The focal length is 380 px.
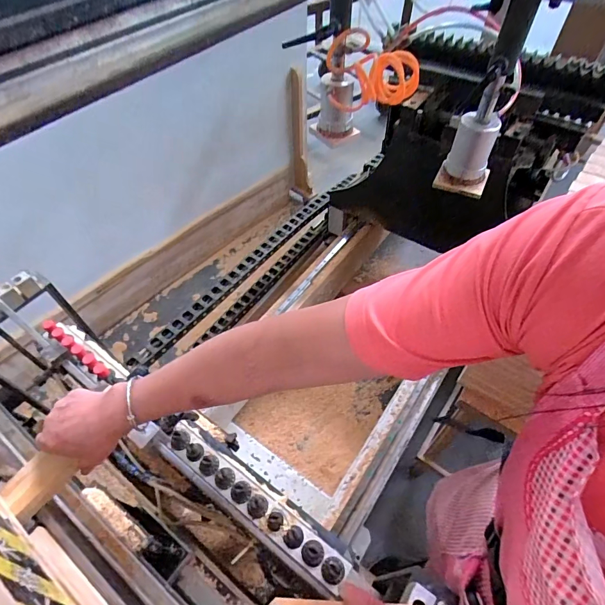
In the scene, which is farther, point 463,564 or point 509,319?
point 463,564

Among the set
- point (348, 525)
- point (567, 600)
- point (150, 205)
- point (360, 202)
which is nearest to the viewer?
point (567, 600)

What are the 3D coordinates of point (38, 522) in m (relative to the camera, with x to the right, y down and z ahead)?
(-0.300, 0.249, 0.435)

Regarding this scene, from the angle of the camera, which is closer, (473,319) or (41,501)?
(473,319)

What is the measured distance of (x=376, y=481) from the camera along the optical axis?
1.055m

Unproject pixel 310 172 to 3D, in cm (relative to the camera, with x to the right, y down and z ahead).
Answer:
(4.8, -77.8, 229.6)

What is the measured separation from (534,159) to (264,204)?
1244 mm

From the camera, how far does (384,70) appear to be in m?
0.756

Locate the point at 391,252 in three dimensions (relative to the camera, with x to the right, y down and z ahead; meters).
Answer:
(0.437, -0.243, 1.872)

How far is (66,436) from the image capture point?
1.347 feet

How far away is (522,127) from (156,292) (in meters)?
1.526

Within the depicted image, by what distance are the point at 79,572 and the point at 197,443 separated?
220mm

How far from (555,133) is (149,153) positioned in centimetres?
138.5

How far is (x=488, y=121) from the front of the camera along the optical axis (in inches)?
26.15

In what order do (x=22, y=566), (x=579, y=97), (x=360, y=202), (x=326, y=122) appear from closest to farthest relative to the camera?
(x=22, y=566), (x=326, y=122), (x=579, y=97), (x=360, y=202)

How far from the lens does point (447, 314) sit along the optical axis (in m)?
0.272

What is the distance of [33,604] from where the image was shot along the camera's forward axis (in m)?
0.308

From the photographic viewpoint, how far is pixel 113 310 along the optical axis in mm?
1639

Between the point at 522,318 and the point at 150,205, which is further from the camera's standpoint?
the point at 150,205

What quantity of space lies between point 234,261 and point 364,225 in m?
0.680

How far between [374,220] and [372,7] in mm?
1076

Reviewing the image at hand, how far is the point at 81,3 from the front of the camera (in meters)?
0.215

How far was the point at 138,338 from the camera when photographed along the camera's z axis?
1.621 m
